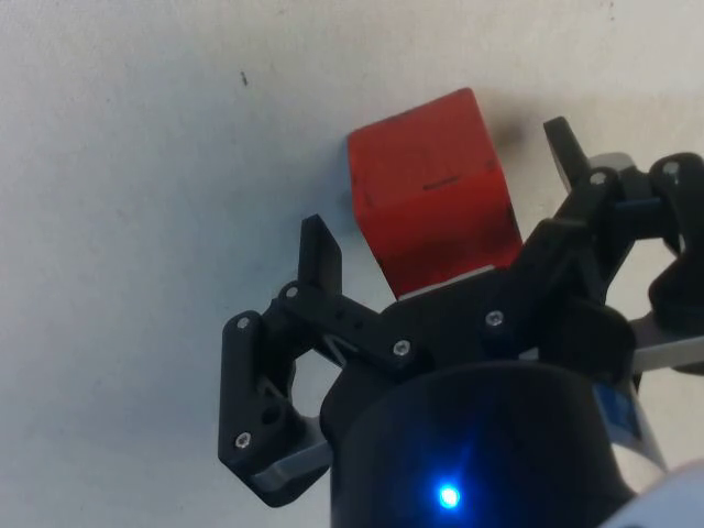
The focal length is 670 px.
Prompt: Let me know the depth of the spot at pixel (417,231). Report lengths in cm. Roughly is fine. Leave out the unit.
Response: 21

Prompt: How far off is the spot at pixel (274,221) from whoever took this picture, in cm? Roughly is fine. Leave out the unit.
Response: 28

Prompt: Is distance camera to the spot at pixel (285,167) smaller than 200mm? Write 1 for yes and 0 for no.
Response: 0

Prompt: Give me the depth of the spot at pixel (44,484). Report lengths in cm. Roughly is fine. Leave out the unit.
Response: 41

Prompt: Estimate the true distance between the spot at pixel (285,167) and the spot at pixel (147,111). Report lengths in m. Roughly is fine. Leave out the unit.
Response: 0.05

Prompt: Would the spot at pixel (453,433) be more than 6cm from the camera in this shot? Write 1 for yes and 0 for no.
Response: 1

